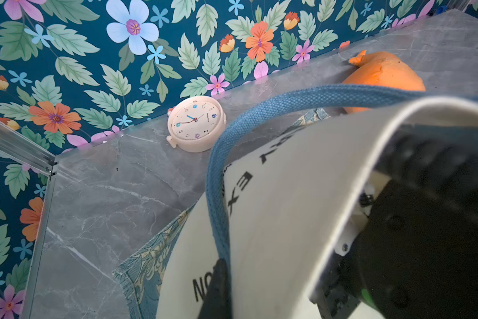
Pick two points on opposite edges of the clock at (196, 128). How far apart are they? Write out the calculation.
Actual span ≈ 12.9 cm
Edge pixels: (195, 152), (198, 96)
Apparent span = √((198 − 195)² + (152 − 96)²) = 56 px
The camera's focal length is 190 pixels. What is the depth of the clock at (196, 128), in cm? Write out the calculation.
Distance = focal length × actual span / apparent span = 190 × 12.9 / 56 = 43.8 cm
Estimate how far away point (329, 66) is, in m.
0.49
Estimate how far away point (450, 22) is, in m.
0.51
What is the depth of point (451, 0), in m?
0.53
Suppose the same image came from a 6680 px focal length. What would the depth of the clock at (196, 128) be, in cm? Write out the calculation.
Distance = focal length × actual span / apparent span = 6680 × 12.9 / 56 = 1538.8 cm
